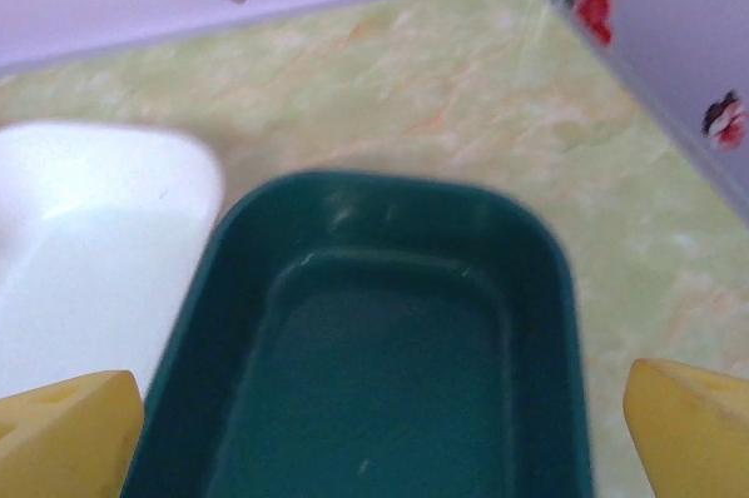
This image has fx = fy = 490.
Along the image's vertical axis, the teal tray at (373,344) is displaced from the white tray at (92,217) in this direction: down.
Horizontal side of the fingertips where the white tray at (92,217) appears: left
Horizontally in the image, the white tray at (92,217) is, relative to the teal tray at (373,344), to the left.
